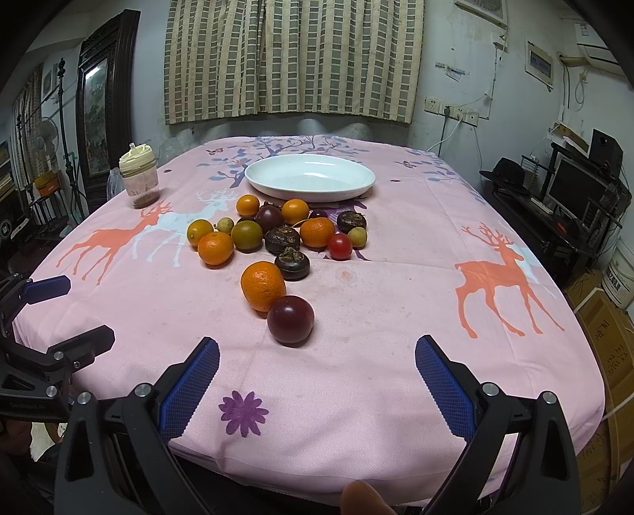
A scanner reads this picture one horizontal line at a time, beginning with the bottom line. Which of the dark purple plum at [290, 320] or the green citrus at [247, 235] does it reach first?
1: the dark purple plum
2: the green citrus
1
Which way would a fan aimed from the green citrus at [247, 235] at the worktop at [356, 396] push the air, right or left as seen by the camera?
1: left
2: right
2
To pass between the green citrus at [247, 235] and the worktop at [356, 396] without going around either, which side of the green citrus at [247, 235] should the fingers skim past, left or right?
1: right
2: left
1
